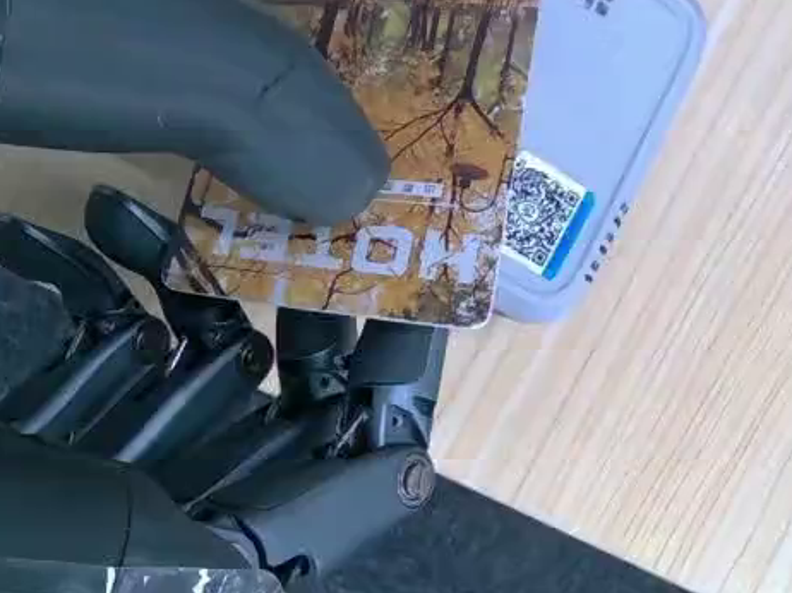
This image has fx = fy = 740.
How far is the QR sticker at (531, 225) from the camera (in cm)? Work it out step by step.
True span ≈ 2.1 cm
Edges: (514, 256), (561, 174)
Span in the image = √((561 - 514)² + (256 - 174)²) = 95 px
Depth = focal length × true span / span in the image = 740 × 2.1 / 95 = 16.4 cm
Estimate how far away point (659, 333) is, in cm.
21.3
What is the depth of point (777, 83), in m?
0.21
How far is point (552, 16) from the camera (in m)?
0.16
